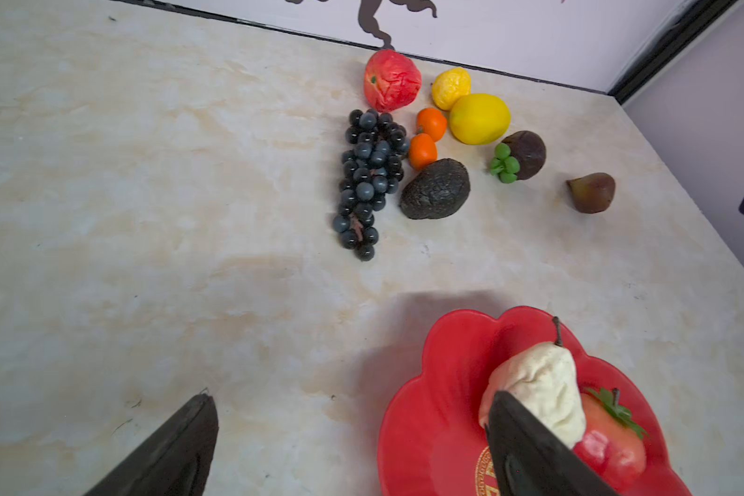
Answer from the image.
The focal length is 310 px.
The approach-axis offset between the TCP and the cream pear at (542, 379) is 10.2 cm.
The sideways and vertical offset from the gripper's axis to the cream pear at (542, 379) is 14.6 cm right and 10.8 cm down.
